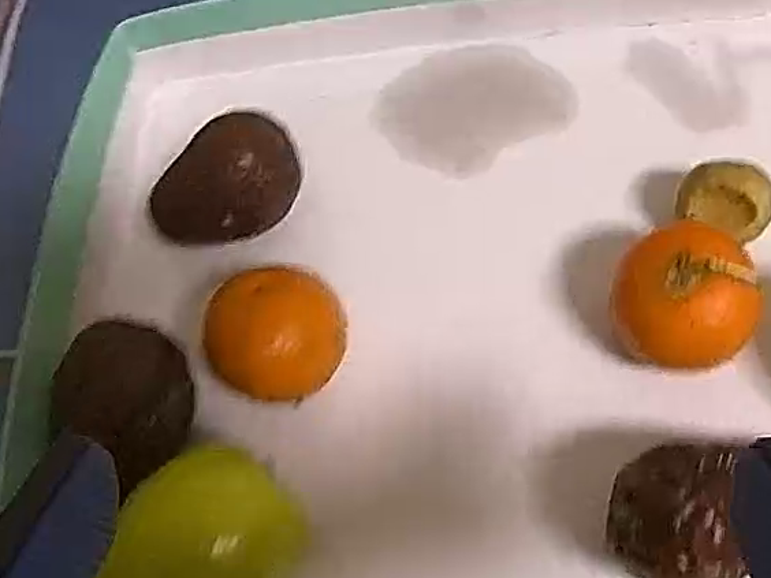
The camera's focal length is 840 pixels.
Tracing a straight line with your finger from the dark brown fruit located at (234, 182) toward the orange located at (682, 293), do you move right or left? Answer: right
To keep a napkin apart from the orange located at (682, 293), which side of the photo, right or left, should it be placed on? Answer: left
